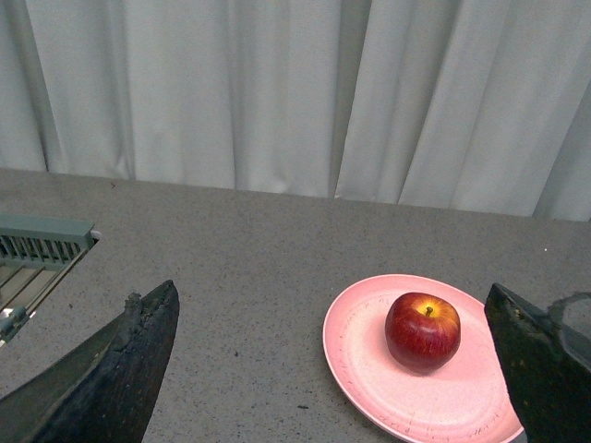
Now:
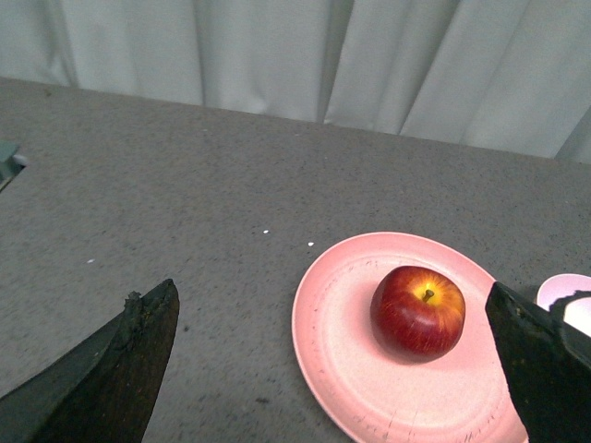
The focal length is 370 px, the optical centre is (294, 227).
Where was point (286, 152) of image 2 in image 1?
[306, 221]
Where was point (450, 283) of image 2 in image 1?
[445, 302]
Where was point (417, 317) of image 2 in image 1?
[421, 326]
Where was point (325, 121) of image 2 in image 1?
[335, 196]
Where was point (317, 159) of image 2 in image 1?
[331, 225]
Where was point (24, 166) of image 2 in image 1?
[98, 239]
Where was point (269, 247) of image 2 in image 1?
[298, 292]
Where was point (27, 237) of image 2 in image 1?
[105, 290]
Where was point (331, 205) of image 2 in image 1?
[346, 259]
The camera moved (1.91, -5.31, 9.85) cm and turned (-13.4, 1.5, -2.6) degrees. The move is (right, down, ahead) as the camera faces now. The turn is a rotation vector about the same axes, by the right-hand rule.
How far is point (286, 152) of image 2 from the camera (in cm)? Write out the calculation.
In image 1: (306, 221)
Lens distortion: small
With the camera's turn undone = (306, 221) rotated by (13.4, -1.5, 2.6) degrees = (299, 133)
Shift in y = 133 − 152 = -19 px
Pixels from centre = 133 − 227 = -94 px
Depth = (focal length × move down − pixels from centre × move ahead) ÷ shift = (370 × (-5.31) − (-94) × 9.85) ÷ (-19) = (-1964.7 − (-925.9)) ÷ (-19) = -1038.8 ÷ (-19) = 54.7 cm
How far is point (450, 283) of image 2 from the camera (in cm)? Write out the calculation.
In image 1: (445, 302)
Lens distortion: small
With the camera's turn undone = (445, 302) rotated by (13.4, -1.5, 2.6) degrees = (429, 220)
Shift in y = 220 − 283 = -63 px
Pixels from centre = 220 − 227 = -7 px
Depth = (focal length × move down − pixels from centre × move ahead) ÷ shift = (370 × (-5.31) − (-7) × 9.85) ÷ (-63) = (-1964.7 − (-68.95)) ÷ (-63) = -1895.75 ÷ (-63) = 30.1 cm
